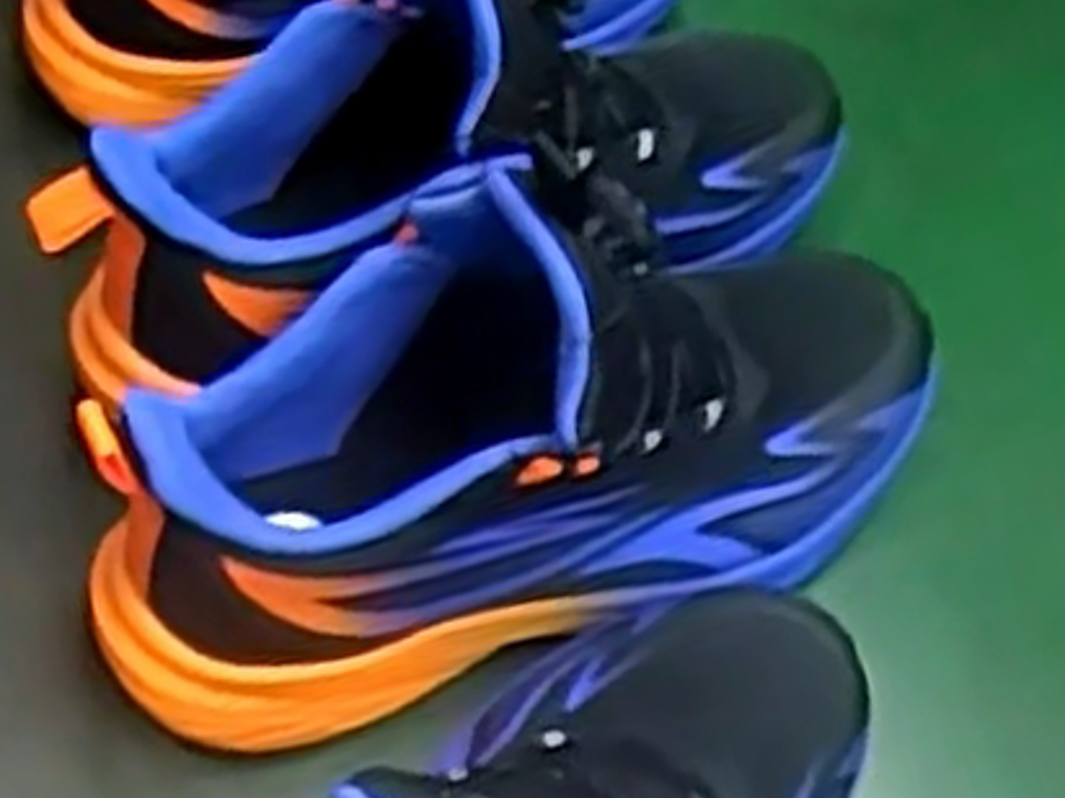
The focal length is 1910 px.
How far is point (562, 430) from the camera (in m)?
0.475
